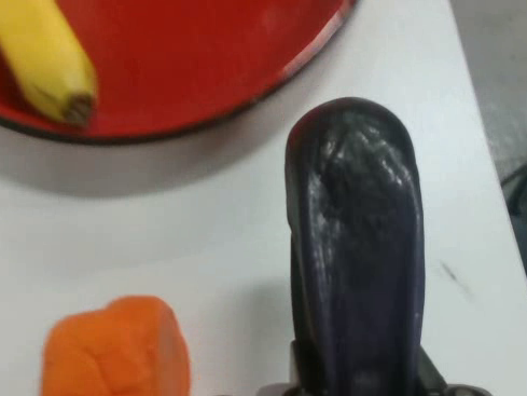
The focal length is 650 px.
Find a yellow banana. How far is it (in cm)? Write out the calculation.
Position in the image: (47, 59)
Opposite edges: (12, 71), (75, 37)
Size in pixels = √((75 − 12)² + (71 − 37)²) = 72 px
True size ≈ 3.0 cm
Depth = focal length × true size ÷ size in pixels = 650 × 3.0 ÷ 72 = 27.1 cm
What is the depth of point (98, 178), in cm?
30.9
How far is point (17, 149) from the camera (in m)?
0.313
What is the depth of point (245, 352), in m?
0.289
